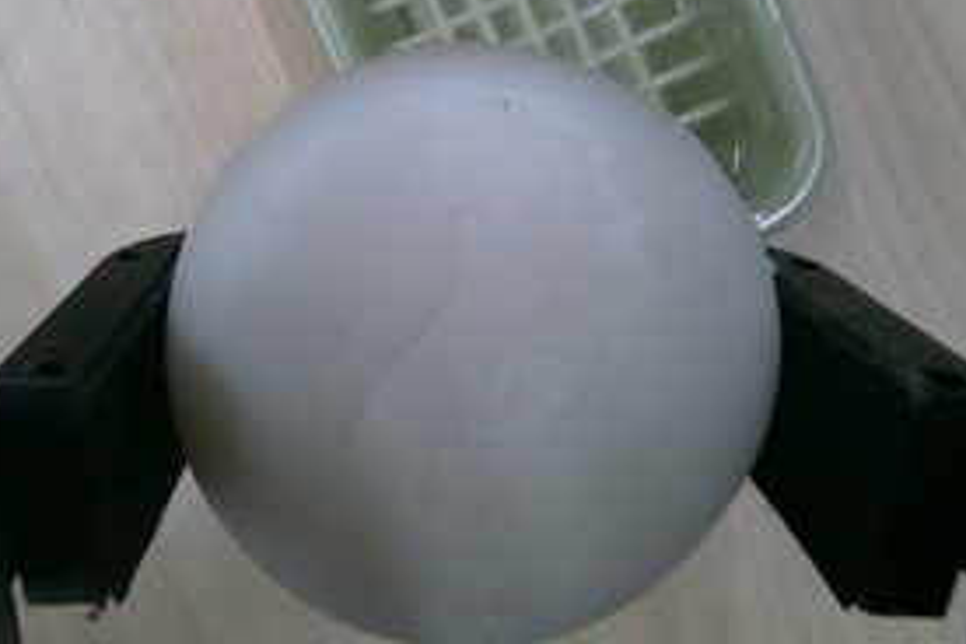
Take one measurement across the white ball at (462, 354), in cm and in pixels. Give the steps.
True size ≈ 6.2 cm
Endpoints: (258, 559), (683, 133)
Apparent size = √((683 - 258)² + (559 - 133)²) = 602 px
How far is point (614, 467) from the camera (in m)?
0.071
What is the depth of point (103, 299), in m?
0.079
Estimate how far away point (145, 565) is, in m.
0.194
